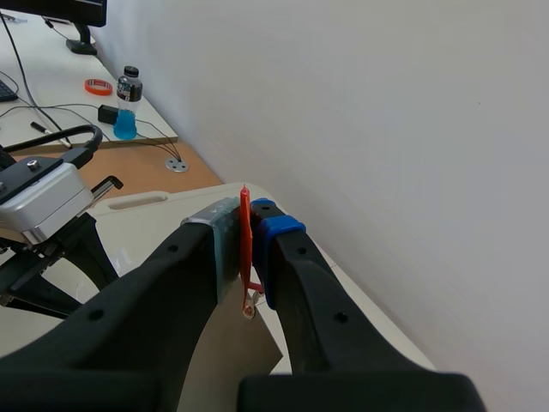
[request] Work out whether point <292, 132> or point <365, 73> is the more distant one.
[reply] point <292, 132>
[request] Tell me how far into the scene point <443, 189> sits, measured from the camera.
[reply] around 606 mm
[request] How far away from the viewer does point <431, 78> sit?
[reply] around 587 mm
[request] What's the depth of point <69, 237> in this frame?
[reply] around 235 mm
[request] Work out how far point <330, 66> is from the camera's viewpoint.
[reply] around 722 mm
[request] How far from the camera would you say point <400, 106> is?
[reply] around 634 mm
